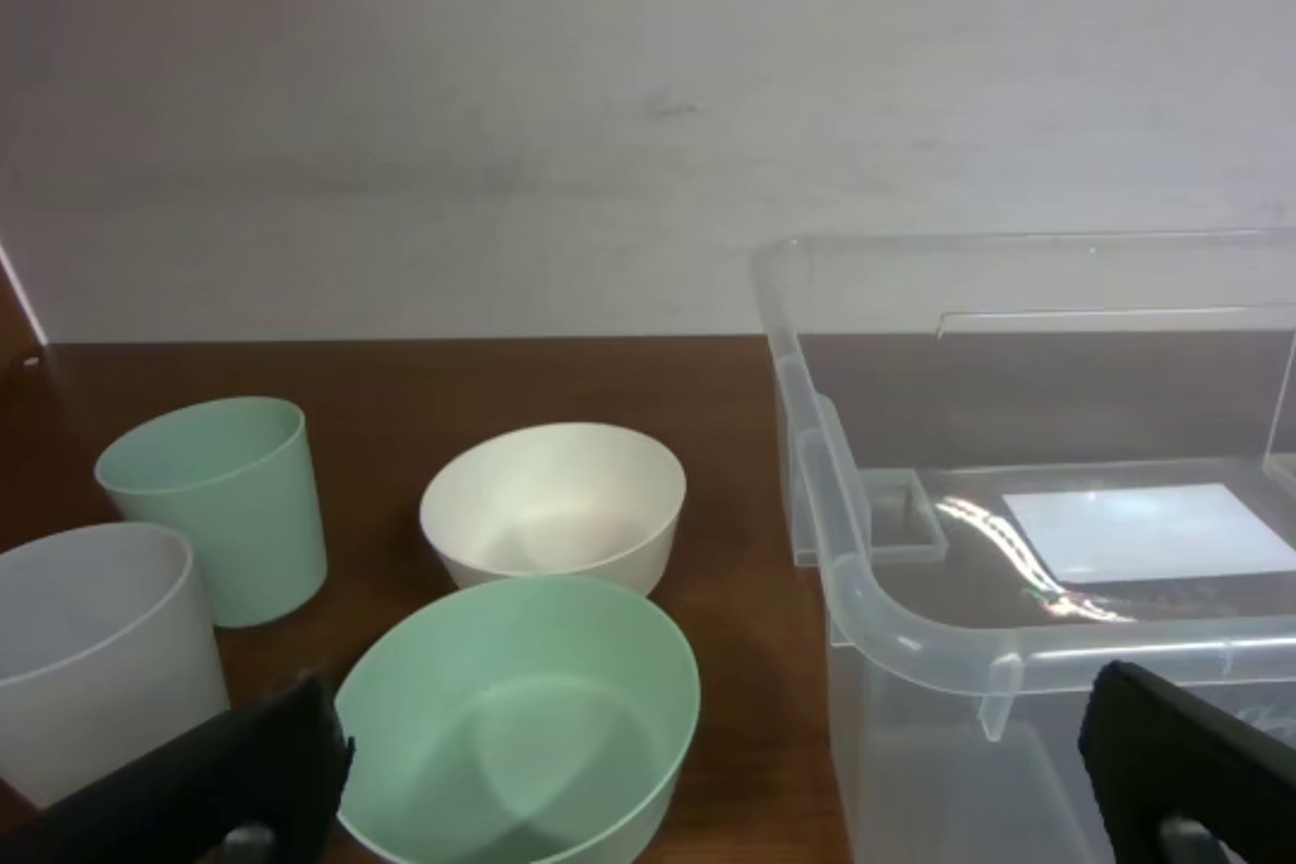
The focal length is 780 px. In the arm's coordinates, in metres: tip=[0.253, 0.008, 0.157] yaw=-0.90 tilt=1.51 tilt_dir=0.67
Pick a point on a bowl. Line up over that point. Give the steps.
Bowl: at (558, 500)
Where the gripper would land: below the image
Gap right in the image ≈ -0.086 m
Gap up in the image ≈ 0.268 m
Image right, in the arm's axes = (cos(yaw), sin(yaw)) = (cos(-0.90), sin(-0.90)) = (0.622, -0.783)
Image up, in the arm's axes = (-sin(yaw), cos(yaw)) = (0.783, 0.622)
Move = gap right * image right + gap up * image up = -0.086 * (0.622, -0.783) + 0.268 * (0.783, 0.622) = (0.156, 0.234) m
New position = tip + move = (0.253, 0.008) + (0.156, 0.234) = (0.409, 0.242) m
Distance to move = sqrt(0.156^2 + 0.234^2) = 0.281 m
Lined up before moving (within 0.02 m)? 0.281 >= 0.02, so no
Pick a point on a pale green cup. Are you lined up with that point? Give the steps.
Pale green cup: at (205, 490)
Where the gripper would land: below the image
Gap right in the image ≈ -0.201 m
Gap up in the image ≈ 0.184 m
Image right, in the arm's axes = (cos(yaw), sin(yaw)) = (cos(-0.90), sin(-0.90)) = (0.622, -0.783)
Image up, in the arm's axes = (-sin(yaw), cos(yaw)) = (0.783, 0.622)
Move = gap right * image right + gap up * image up = -0.201 * (0.622, -0.783) + 0.184 * (0.783, 0.622) = (0.019, 0.272) m
New position = tip + move = (0.253, 0.008) + (0.019, 0.272) = (0.272, 0.280) m
Distance to move = sqrt(0.019^2 + 0.272^2) = 0.273 m
Lined up (within 0.02 m)? 0.273 >= 0.02, so no
